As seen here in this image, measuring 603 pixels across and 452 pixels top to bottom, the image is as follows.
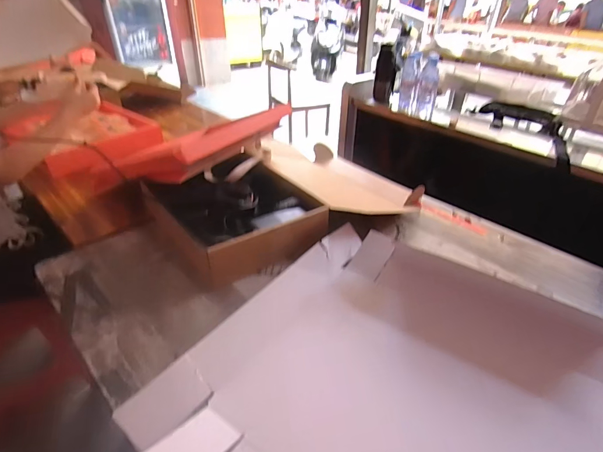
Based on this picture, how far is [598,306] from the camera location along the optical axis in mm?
612

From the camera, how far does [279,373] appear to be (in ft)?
1.784

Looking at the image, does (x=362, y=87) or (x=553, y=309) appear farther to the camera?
(x=362, y=87)

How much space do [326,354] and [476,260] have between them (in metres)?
0.384

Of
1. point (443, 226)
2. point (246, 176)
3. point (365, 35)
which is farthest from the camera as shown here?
point (365, 35)

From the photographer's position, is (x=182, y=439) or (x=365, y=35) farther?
(x=365, y=35)

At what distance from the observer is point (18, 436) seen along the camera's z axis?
117.5 cm

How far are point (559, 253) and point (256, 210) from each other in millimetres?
649

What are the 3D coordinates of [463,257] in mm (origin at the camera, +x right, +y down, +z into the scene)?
(342, 66, 743)

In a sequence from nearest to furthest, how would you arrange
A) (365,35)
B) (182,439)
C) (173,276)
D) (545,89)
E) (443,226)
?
(182,439), (173,276), (443,226), (545,89), (365,35)

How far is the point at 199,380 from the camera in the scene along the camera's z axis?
0.494 meters

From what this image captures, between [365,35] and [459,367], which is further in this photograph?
[365,35]

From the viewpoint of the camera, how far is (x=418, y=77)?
129.9 cm

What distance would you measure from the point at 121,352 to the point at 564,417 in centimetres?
61.5

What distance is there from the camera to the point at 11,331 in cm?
128.0

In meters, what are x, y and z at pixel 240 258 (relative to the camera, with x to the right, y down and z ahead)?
(-0.104, 0.058, 0.657)

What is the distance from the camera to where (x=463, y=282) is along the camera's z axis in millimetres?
590

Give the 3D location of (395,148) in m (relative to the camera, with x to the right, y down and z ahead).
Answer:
(0.606, -0.497, 2.303)

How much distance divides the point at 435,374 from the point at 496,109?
1.190 meters

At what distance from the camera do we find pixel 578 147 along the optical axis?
131.5cm

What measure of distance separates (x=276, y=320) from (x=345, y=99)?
1.165 metres

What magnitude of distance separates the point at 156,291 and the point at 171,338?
0.379 ft

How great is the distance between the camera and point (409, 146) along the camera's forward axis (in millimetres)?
2151
